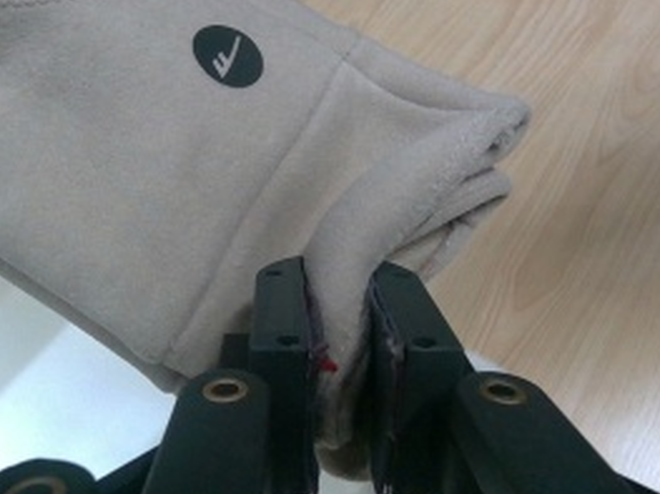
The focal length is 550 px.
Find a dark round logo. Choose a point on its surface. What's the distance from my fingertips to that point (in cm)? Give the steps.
Where the fingertips would meet: at (327, 324), depth ~ 11.4 cm
Dark round logo: at (227, 53), depth ~ 14.8 cm
Ahead = object depth - fingertip depth = 14.8 - 11.4 = 3.4 cm
Right of the fingertips ~ -2.4 cm
Down from the fingertips ~ -7.2 cm
Straight-line distance = sqrt(ahead**2 + right**2 + down**2) = sqrt(3.4**2 + (-2.4)**2 + (-7.2)**2) = 8.3 cm
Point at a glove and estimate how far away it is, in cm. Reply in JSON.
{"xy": [146, 139], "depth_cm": 13.4}
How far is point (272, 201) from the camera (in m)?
0.134
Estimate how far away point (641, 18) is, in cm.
41.5
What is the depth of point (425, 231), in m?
0.125
